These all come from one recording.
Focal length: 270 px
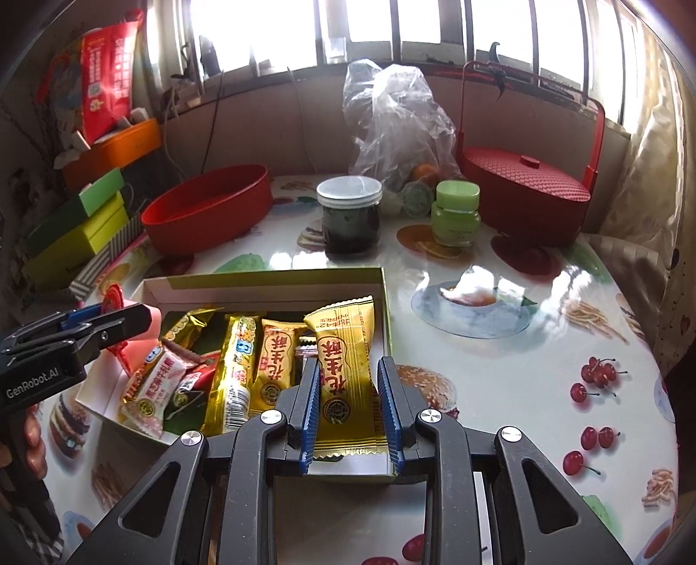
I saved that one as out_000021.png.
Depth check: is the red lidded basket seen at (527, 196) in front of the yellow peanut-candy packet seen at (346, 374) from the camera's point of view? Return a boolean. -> False
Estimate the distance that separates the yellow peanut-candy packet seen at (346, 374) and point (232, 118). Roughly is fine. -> 57 cm.
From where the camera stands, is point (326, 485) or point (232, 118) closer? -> Point (326, 485).
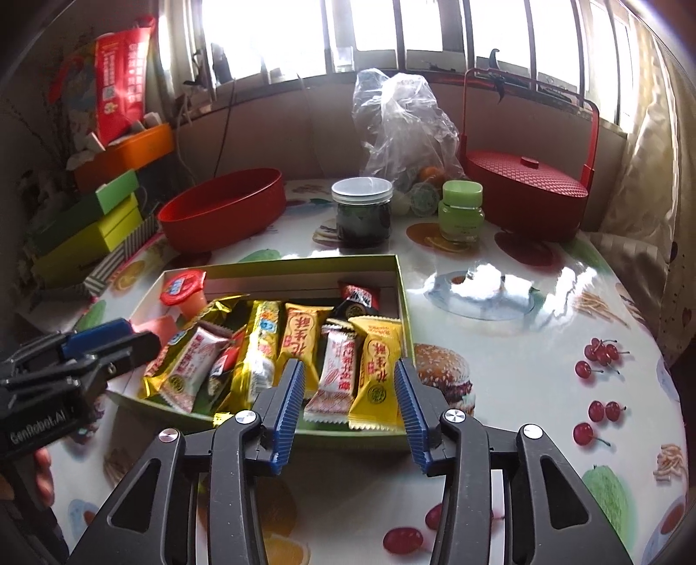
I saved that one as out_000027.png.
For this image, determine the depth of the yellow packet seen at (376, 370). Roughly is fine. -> 15 cm.
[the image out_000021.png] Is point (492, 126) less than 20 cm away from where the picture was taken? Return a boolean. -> False
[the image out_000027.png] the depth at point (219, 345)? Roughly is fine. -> 18 cm.
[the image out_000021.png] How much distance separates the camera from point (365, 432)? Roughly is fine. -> 10 cm.
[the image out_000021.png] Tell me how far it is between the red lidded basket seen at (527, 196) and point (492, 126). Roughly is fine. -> 24 cm.
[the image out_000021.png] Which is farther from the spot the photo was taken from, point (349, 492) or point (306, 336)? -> Point (306, 336).
